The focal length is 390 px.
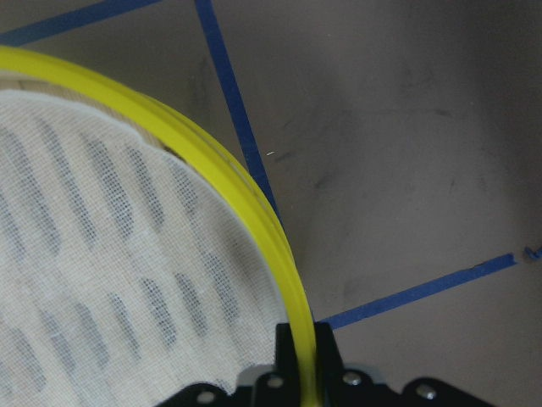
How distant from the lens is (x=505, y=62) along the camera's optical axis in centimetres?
26.2

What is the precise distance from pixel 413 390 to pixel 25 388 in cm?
15.6

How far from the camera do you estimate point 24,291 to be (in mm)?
160

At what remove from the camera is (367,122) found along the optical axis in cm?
25.8

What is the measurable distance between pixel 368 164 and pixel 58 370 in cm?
20.6

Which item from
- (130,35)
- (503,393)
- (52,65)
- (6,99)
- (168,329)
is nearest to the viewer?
(52,65)

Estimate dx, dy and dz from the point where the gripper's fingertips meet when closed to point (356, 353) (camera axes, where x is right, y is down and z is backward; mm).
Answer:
(46, 47, -117)

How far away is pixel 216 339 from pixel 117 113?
0.098 m

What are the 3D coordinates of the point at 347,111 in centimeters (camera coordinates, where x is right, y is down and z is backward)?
(4.7, -5.8, -25.6)

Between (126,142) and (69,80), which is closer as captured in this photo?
(69,80)

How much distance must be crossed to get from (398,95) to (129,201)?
186mm

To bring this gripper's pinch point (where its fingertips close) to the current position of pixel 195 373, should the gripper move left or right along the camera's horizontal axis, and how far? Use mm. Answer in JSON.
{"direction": "left", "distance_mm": 45}

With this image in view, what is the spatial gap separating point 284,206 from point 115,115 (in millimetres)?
137

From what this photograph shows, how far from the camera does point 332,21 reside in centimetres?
24.9

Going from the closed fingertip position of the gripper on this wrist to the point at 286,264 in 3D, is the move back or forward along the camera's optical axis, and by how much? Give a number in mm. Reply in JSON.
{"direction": "back", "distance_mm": 32}

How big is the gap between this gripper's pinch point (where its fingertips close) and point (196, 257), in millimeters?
57

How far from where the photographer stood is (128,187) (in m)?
0.156

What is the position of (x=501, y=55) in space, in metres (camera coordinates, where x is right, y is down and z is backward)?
(0.151, -0.097, -0.261)

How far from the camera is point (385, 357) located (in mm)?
279

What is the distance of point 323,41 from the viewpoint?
250 millimetres

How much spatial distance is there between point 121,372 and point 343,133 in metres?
0.185

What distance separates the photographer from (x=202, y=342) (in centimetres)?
16.5

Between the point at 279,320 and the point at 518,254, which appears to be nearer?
the point at 279,320

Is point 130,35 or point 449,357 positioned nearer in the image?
point 130,35

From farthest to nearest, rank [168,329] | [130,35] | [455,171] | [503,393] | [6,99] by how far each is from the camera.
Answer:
[503,393] → [455,171] → [130,35] → [168,329] → [6,99]

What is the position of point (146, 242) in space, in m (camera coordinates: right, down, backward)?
(-0.053, 0.017, -0.160)

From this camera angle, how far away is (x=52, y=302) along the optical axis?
0.162m
